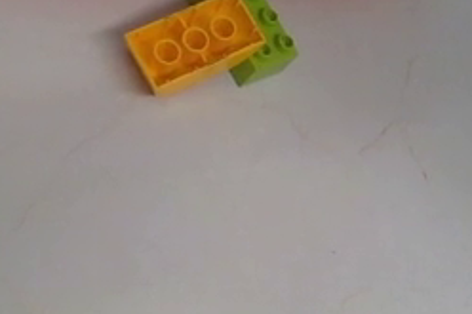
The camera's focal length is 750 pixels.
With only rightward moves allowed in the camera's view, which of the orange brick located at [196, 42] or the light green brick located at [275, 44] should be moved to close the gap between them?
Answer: the orange brick
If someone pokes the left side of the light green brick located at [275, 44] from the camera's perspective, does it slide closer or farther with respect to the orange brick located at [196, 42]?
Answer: farther
